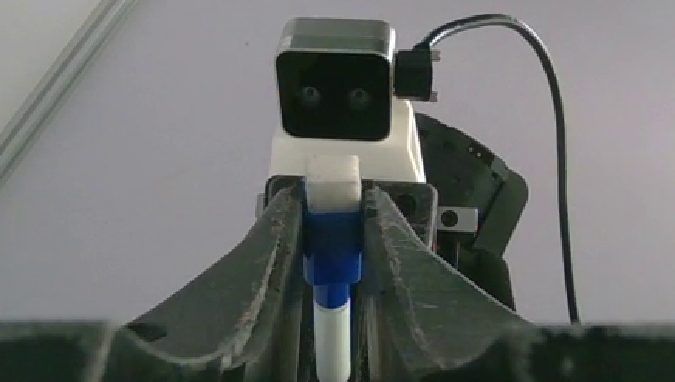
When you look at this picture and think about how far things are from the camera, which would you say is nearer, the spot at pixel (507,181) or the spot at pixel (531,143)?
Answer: the spot at pixel (507,181)
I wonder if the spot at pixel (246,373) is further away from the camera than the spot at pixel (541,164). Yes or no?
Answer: no
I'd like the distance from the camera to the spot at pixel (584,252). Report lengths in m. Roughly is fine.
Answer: 0.76 meters
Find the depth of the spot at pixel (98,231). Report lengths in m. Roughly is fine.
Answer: 0.85 meters
